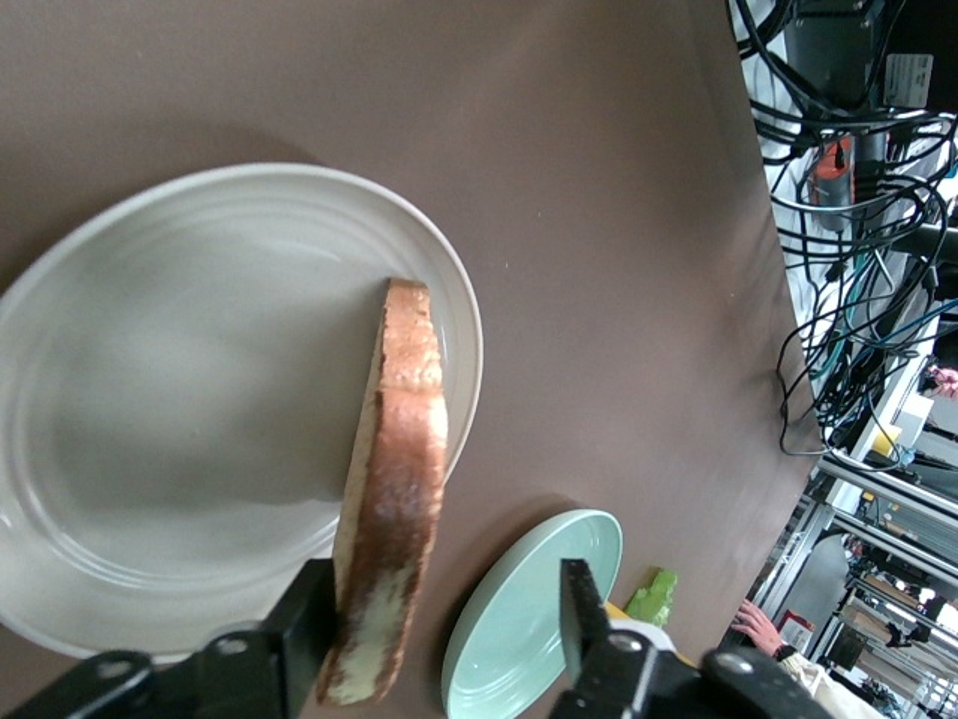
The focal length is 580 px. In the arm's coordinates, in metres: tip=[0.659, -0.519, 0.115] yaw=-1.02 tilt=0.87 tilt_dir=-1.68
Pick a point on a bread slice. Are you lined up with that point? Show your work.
Bread slice: at (397, 468)
Where the gripper would land if lowered vertically: (269, 414)
Gap right in the picture ≈ -0.009 m, after correcting for the viewing angle (in raw pixels, the point is right of the landing spot)
Gap up in the picture ≈ 0.048 m, after correcting for the viewing angle (in raw pixels, the point is below the landing spot)
Picture right, in the arm's axes = (cos(yaw), sin(yaw)) = (cos(-1.02), sin(-1.02)) = (0.523, -0.852)
Picture up, in the arm's axes = (-sin(yaw), cos(yaw)) = (0.852, 0.523)
Move = gap right * picture right + gap up * picture up = -0.009 * (0.523, -0.852) + 0.048 * (0.852, 0.523) = (0.036, 0.033) m
Target = tip + move = (0.659, -0.519) + (0.036, 0.033) = (0.695, -0.486) m
Length of the move = sqrt(0.036^2 + 0.033^2) = 0.049 m
Lined up (within 0.02 m)? 0.049 >= 0.02, so no
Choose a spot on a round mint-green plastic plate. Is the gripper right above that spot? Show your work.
Round mint-green plastic plate: at (503, 655)
Where the gripper would land if lowered vertically: (269, 414)
Gap right in the picture ≈ 0.126 m
Gap up in the picture ≈ -0.316 m
Picture right, in the arm's axes = (cos(yaw), sin(yaw)) = (cos(-1.02), sin(-1.02)) = (0.523, -0.852)
Picture up, in the arm's axes = (-sin(yaw), cos(yaw)) = (0.852, 0.523)
Move = gap right * picture right + gap up * picture up = 0.126 * (0.523, -0.852) + (-0.316) * (0.852, 0.523) = (-0.203, -0.273) m
Target = tip + move = (0.659, -0.519) + (-0.203, -0.273) = (0.456, -0.792) m
Length of the move = sqrt((-0.203)^2 + (-0.273)^2) = 0.340 m
Lined up (within 0.02 m)? 0.340 >= 0.02, so no
